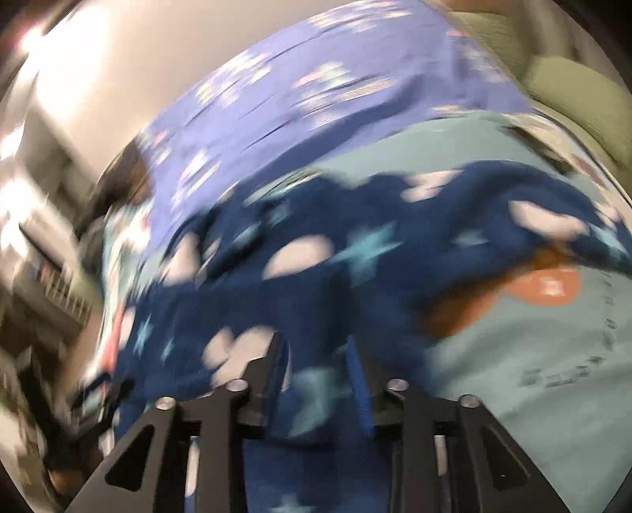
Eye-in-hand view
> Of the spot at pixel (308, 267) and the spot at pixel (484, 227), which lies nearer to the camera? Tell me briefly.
The spot at pixel (484, 227) is nearer.
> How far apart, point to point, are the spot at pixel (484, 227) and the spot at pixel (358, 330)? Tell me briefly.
It's about 12.2 cm.
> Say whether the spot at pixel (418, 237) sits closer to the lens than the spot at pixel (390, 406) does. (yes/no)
No.
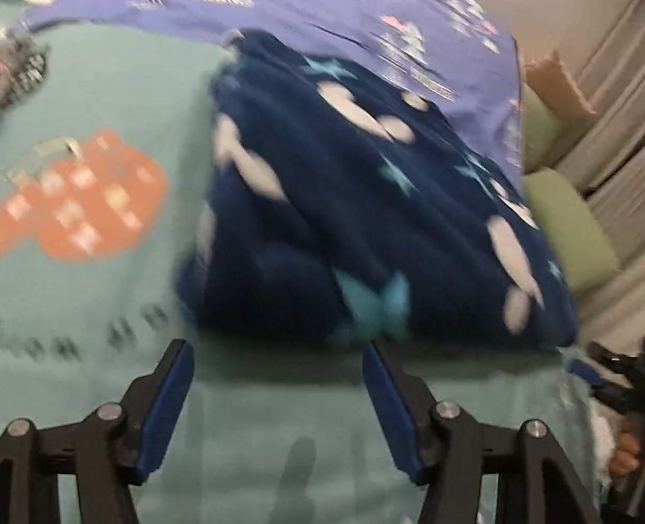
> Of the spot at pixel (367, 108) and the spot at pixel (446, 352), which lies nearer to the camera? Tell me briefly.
The spot at pixel (446, 352) is nearer.
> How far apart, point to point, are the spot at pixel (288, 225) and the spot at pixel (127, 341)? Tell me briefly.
It's about 8.6 cm.
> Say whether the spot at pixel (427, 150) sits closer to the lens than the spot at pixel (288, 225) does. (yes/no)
No.
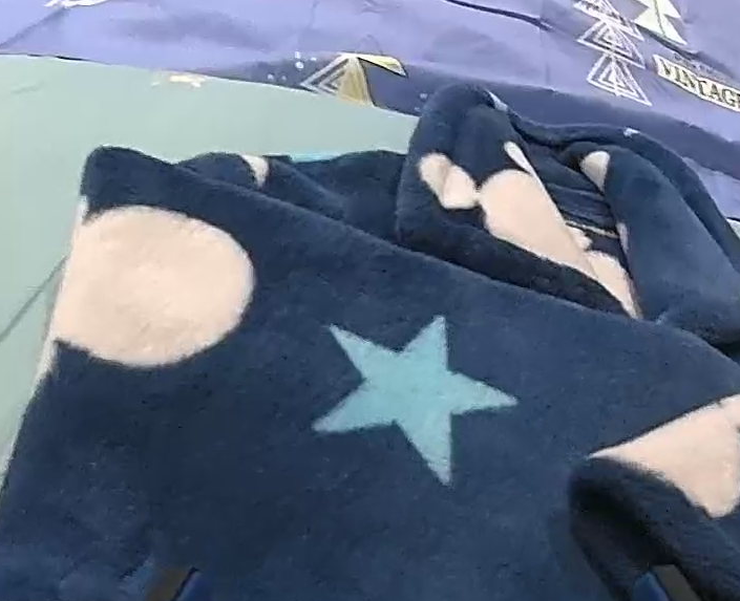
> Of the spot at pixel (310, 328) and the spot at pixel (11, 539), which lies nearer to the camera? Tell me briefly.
The spot at pixel (11, 539) is nearer.
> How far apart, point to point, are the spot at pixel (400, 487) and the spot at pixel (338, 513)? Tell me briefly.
It's about 1.7 cm.
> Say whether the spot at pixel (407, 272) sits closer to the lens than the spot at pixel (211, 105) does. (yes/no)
Yes.
